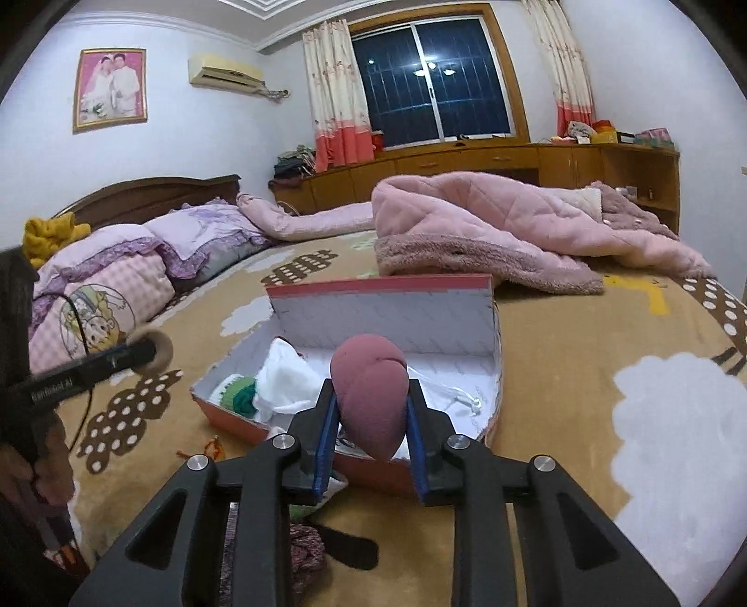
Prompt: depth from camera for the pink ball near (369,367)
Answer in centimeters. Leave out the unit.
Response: 10.8

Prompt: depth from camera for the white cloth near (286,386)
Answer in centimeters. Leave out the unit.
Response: 24.1

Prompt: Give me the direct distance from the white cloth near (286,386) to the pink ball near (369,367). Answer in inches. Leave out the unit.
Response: 6.3

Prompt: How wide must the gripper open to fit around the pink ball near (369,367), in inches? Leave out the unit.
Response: 1.1

